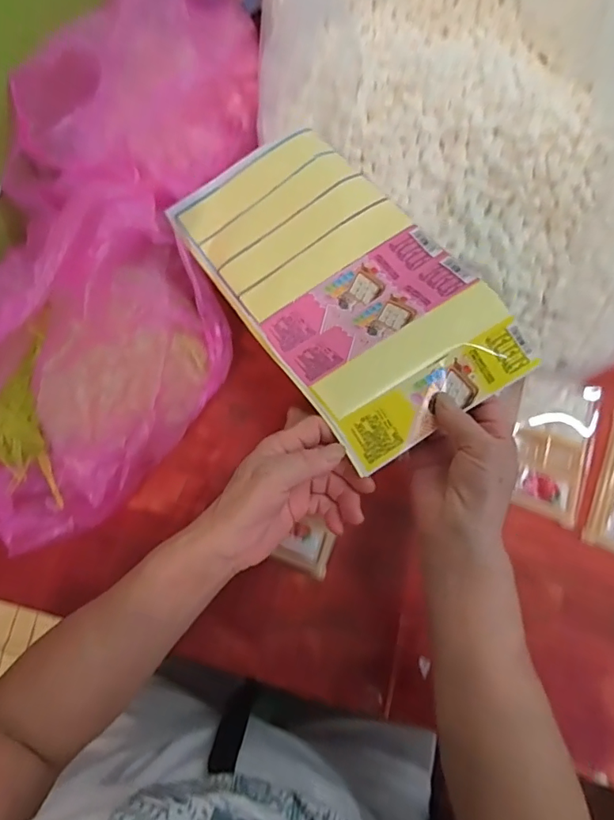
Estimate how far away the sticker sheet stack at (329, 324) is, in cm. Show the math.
Edges: (267, 145), (470, 409)
Physical size ≈ 29.7 cm
Apparent size = √((470 − 267)² + (409 − 145)²) = 333 px
Focal length ≈ 480 px
Distance from the camera = focal length × physical size / apparent size = 480 × 29.7 / 333 = 42.8 cm
